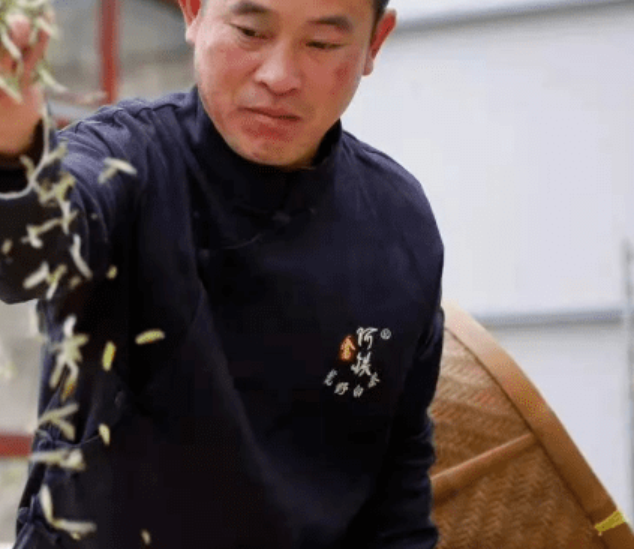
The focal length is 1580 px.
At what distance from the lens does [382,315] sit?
171cm

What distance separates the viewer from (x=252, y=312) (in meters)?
1.62

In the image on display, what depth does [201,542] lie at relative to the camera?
1.65 metres

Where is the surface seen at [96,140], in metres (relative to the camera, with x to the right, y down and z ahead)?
(-0.21, -0.13, 1.51)

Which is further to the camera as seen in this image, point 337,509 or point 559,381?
point 559,381

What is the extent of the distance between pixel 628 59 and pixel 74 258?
18.0 ft

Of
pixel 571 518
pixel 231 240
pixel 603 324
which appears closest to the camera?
pixel 231 240

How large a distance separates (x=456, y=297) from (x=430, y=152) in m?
0.64

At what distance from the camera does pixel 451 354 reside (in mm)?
2206

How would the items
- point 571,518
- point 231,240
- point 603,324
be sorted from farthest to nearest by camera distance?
1. point 603,324
2. point 571,518
3. point 231,240

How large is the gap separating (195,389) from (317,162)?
0.90ft

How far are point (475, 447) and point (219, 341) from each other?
2.22 feet

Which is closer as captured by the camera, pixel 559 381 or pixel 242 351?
pixel 242 351

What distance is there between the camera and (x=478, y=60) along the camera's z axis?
6790mm

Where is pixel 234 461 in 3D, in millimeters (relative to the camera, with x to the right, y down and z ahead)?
(-84, 191, 1619)

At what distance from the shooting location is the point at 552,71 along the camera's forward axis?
662 cm

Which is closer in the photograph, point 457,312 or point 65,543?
point 65,543

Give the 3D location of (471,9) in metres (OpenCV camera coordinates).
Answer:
(0.65, -1.11, 6.67)

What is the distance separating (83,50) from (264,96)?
15.0 ft

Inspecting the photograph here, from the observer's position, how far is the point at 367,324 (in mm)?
1693

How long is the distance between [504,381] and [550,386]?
4.42 m

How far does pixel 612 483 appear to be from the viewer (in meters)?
6.45

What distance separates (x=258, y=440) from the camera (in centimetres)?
165
